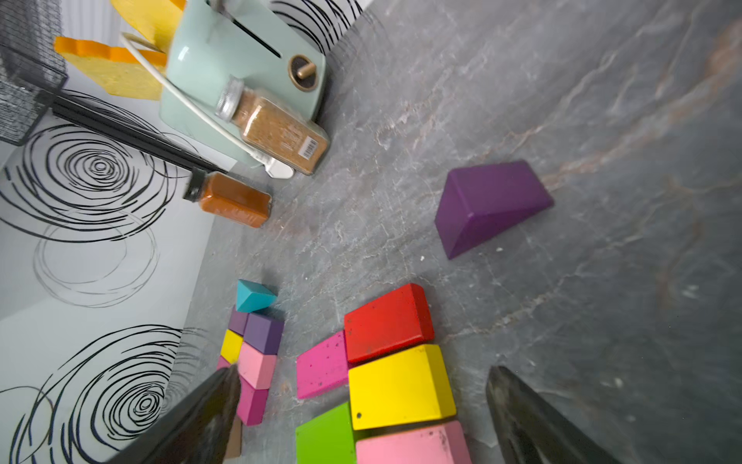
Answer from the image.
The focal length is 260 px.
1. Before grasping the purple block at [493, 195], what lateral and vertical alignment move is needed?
Approximately 6.1 centimetres to the right and 4.7 centimetres up.
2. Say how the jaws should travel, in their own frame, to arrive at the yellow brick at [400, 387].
1.9 centimetres to the right, 4.3 centimetres down and 2.6 centimetres forward to reach the yellow brick at [400, 387].
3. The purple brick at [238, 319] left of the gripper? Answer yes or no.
Yes.
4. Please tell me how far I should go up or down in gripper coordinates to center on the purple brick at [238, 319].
The gripper's vertical error to the purple brick at [238, 319], expressed in its own frame, is 15.0 centimetres down.
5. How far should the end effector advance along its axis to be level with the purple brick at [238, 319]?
18.1 centimetres along the approach axis.
